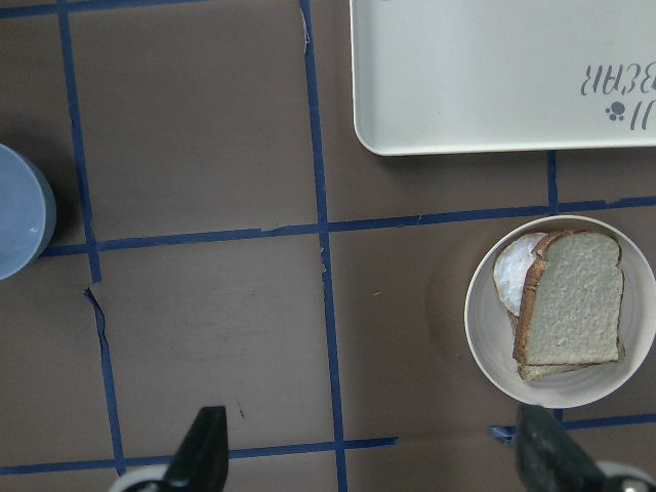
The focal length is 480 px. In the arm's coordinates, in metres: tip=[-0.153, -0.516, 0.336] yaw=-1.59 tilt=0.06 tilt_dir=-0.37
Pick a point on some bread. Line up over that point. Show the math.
Bread: pixel (572, 292)
Going straight down, the gripper lands at: (338, 285)
Error right in the picture: about 0.227 m
Error up in the picture: about -0.007 m
Picture right, in the arm's axes = (cos(yaw), sin(yaw)) = (cos(-1.59), sin(-1.59)) = (-0.019, -1.000)
Picture up, in the arm's axes = (-sin(yaw), cos(yaw)) = (1.000, -0.019)
Move = error right * picture right + error up * picture up = 0.227 * (-0.019, -1.000) + (-0.007) * (1.000, -0.019) = (-0.011, -0.227) m
Target = tip + move = (-0.153, -0.516) + (-0.011, -0.227) = (-0.164, -0.743) m
Distance to move = sqrt((-0.011)^2 + (-0.227)^2) = 0.227 m
Lined up to begin with (within 0.02 m)? 0.227 >= 0.02, so no
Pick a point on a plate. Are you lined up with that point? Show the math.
Plate: pixel (577, 388)
Going straight down, the gripper lands at: (338, 285)
Error right in the picture: about 0.250 m
Error up in the picture: about -0.114 m
Picture right, in the arm's axes = (cos(yaw), sin(yaw)) = (cos(-1.59), sin(-1.59)) = (-0.019, -1.000)
Picture up, in the arm's axes = (-sin(yaw), cos(yaw)) = (1.000, -0.019)
Move = error right * picture right + error up * picture up = 0.250 * (-0.019, -1.000) + (-0.114) * (1.000, -0.019) = (-0.119, -0.248) m
Target = tip + move = (-0.153, -0.516) + (-0.119, -0.248) = (-0.272, -0.764) m
Distance to move = sqrt((-0.119)^2 + (-0.248)^2) = 0.275 m
Lined up (within 0.02 m)? 0.275 >= 0.02, so no
